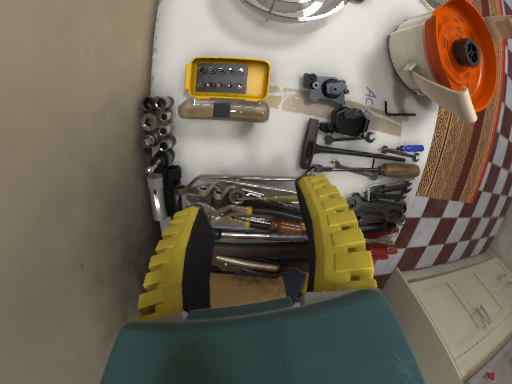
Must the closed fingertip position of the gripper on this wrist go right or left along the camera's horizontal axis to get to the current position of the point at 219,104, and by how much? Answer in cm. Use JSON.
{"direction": "left", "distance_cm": 4.4}

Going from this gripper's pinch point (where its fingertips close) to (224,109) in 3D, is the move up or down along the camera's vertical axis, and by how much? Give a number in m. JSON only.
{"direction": "up", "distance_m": 0.118}

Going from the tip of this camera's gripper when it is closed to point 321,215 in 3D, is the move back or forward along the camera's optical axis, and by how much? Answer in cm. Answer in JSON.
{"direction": "back", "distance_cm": 4.8}

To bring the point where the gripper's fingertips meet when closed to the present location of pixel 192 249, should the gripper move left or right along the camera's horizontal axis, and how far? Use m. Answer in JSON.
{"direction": "left", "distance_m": 0.030}

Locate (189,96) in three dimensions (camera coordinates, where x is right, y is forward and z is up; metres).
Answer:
(-0.113, 0.334, 0.163)

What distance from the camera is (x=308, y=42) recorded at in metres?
0.299

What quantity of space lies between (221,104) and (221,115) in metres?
0.015

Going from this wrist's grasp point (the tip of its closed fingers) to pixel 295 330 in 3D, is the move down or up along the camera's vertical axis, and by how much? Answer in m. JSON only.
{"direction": "down", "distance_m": 0.016}

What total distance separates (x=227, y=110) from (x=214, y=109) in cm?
1.7

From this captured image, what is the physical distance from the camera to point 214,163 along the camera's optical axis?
0.390m

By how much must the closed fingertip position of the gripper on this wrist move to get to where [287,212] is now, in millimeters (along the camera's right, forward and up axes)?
(60, 257, -24)

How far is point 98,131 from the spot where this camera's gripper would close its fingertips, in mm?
214

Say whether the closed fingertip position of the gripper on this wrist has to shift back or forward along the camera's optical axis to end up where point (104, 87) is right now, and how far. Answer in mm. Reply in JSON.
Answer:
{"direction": "forward", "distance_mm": 57}

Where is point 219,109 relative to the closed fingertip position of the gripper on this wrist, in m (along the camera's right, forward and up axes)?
(-0.044, 0.120, 0.118)

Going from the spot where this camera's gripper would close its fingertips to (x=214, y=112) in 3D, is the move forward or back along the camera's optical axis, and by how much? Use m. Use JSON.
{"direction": "forward", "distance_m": 0.122}

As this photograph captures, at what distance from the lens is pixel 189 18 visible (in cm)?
27.1

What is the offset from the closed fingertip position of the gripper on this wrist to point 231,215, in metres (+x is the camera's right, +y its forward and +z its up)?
(-0.044, 0.266, -0.031)

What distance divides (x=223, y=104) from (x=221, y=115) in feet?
0.049

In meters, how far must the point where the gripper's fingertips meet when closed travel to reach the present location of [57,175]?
0.186

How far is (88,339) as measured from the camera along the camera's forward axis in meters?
0.161
